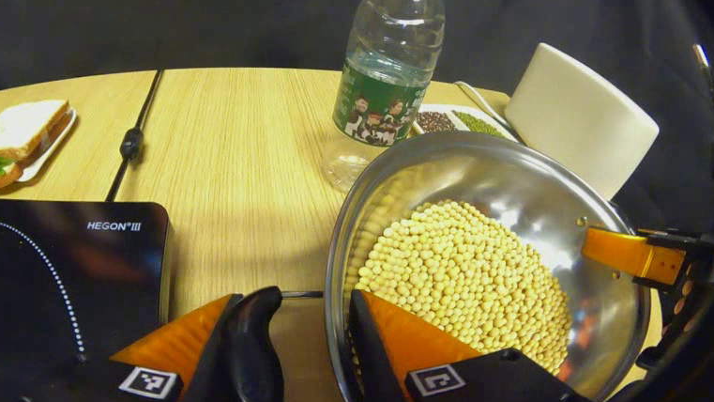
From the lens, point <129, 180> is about 194 millimetres away.
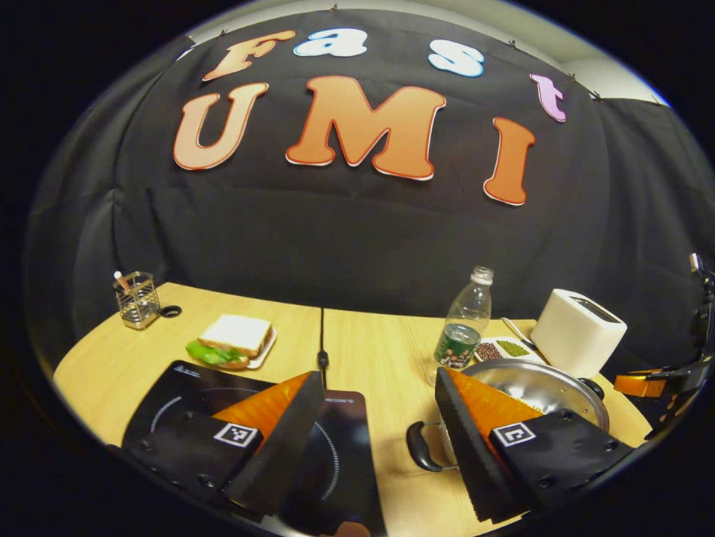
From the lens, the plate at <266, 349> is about 372 millimetres away.
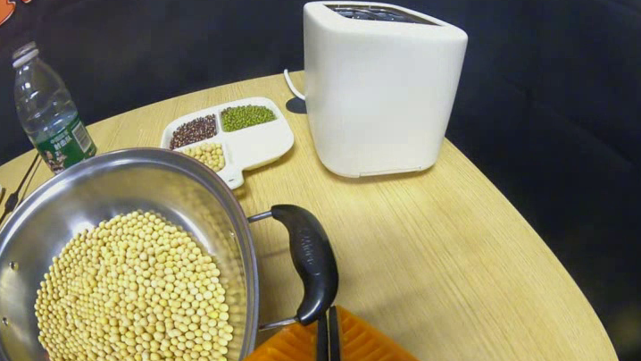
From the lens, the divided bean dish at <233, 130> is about 321 millimetres away.
